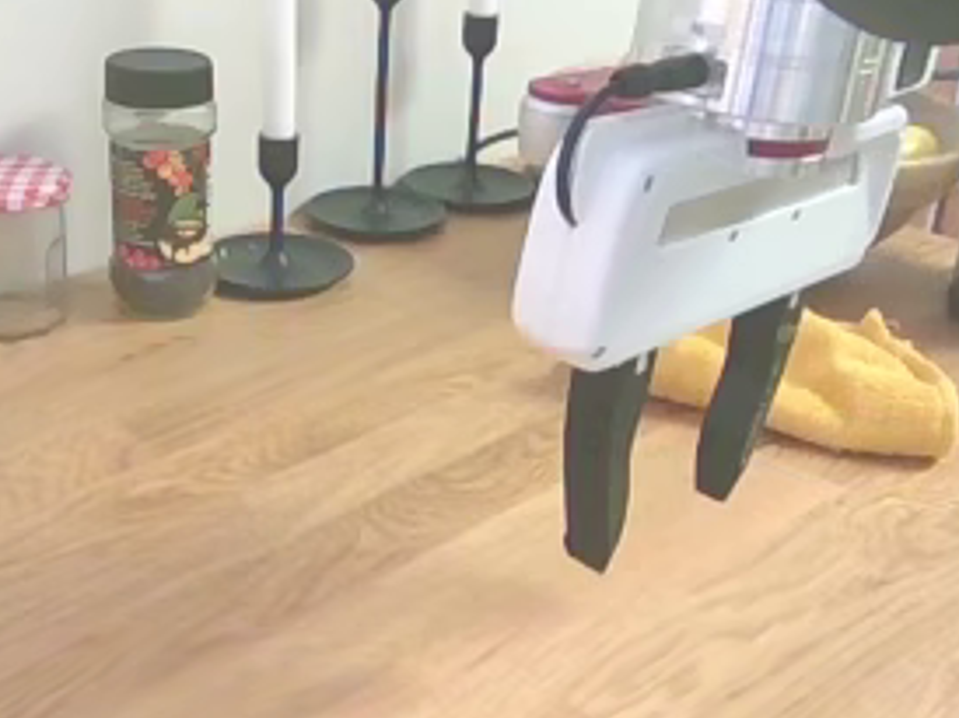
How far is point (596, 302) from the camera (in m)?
0.431
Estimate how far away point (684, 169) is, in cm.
43.8
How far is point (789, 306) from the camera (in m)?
0.546
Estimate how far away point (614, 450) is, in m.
0.492
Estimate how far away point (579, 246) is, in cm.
43.1
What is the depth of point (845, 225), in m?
0.540
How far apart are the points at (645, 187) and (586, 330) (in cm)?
4.9
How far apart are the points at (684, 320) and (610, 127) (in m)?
0.084
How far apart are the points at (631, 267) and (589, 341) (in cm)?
2.7
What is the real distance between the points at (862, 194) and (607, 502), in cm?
16.4
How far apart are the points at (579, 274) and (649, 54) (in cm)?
8.9
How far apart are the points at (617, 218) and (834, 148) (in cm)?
13.4
